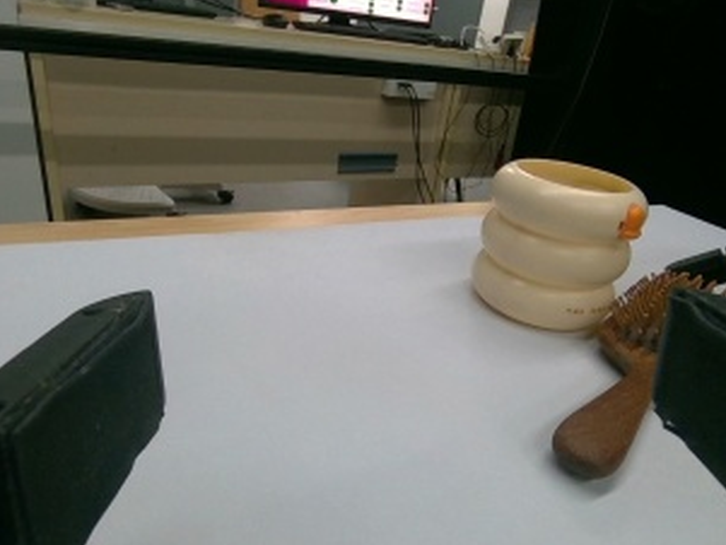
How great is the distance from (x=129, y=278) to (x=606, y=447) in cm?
30.3

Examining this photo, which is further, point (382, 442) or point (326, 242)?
point (326, 242)

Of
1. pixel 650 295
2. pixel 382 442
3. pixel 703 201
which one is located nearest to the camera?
pixel 382 442

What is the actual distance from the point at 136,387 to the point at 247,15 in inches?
72.19

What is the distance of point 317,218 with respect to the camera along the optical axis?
0.552 metres

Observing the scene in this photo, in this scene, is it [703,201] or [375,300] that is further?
[703,201]

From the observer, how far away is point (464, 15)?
8.416ft

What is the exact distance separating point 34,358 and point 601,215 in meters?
0.320

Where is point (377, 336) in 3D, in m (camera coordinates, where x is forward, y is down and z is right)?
(0.330, 0.040, 0.009)

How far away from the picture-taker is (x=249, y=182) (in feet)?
5.063

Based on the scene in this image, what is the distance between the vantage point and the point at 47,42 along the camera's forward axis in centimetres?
89.2

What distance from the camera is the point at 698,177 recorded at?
105.3 cm

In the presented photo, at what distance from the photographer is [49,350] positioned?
0.069 metres

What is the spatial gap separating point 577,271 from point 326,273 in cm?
17.7

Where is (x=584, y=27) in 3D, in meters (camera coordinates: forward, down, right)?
(1.317, -0.612, 0.553)

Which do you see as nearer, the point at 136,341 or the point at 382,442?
the point at 136,341

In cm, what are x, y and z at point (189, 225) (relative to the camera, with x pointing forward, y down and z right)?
(50.2, -4.5, -16.8)

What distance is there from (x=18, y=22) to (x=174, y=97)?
355 mm

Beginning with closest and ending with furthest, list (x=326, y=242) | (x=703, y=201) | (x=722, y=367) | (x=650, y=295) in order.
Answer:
(x=722, y=367)
(x=650, y=295)
(x=326, y=242)
(x=703, y=201)

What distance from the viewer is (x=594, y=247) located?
33.6 centimetres

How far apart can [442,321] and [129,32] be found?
1.142 metres

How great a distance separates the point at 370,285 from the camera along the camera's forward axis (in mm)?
390

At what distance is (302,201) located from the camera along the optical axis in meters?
2.122
